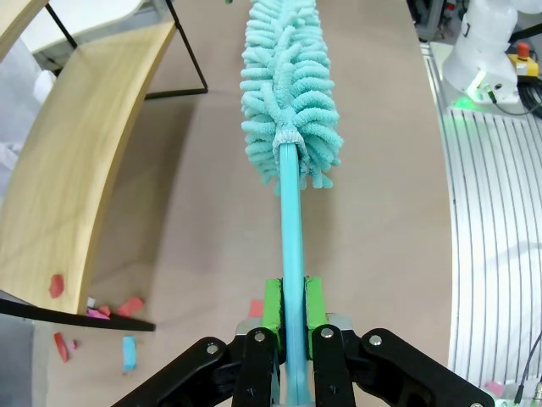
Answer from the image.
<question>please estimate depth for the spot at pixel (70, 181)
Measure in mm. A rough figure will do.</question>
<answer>about 285 mm</answer>
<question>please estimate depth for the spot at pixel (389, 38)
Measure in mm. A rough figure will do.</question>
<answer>about 522 mm</answer>
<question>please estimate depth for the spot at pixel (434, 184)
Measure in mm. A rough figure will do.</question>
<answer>about 402 mm</answer>
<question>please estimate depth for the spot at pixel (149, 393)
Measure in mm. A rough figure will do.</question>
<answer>about 78 mm</answer>
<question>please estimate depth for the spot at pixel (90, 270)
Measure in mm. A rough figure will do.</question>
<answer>about 257 mm</answer>
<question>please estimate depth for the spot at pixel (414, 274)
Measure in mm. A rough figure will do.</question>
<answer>about 362 mm</answer>
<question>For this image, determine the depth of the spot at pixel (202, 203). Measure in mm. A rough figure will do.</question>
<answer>about 436 mm</answer>
